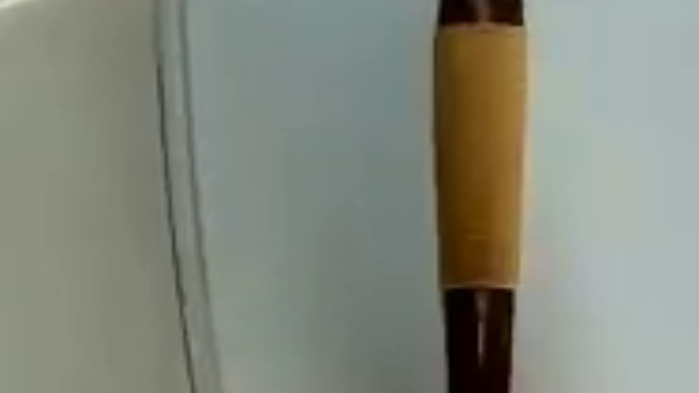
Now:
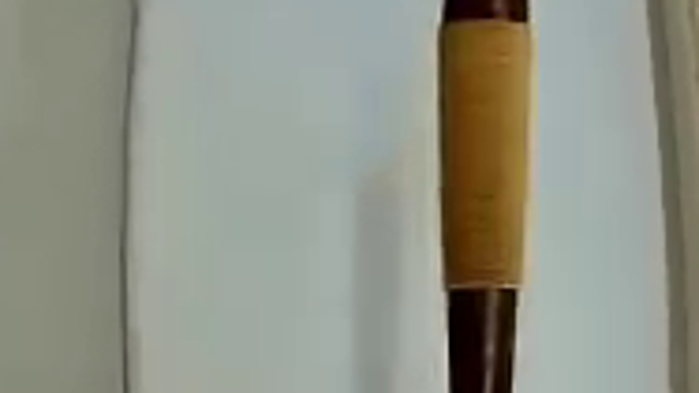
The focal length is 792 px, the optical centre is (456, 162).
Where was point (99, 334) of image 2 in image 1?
out of view
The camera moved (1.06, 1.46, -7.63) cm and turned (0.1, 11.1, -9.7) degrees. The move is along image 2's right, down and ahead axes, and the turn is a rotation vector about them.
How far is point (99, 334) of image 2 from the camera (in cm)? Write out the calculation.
In image 1: out of view, so can't triangulate
Depth by eye ~ 18.5 cm
